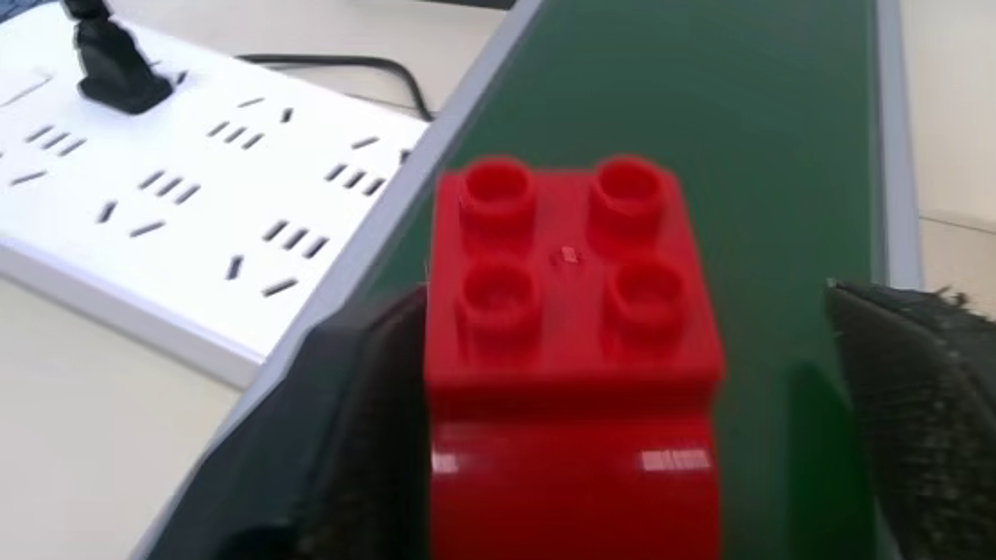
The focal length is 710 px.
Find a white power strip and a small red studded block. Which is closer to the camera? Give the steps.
White power strip: pixel (160, 192), depth ≈ 18.6 cm
Small red studded block: pixel (569, 363), depth ≈ 7.7 cm
Compare the depths: 7.7 < 18.6
Closer to the camera: small red studded block
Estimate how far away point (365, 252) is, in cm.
11.8
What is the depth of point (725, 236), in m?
0.124
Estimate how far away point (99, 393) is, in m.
0.170
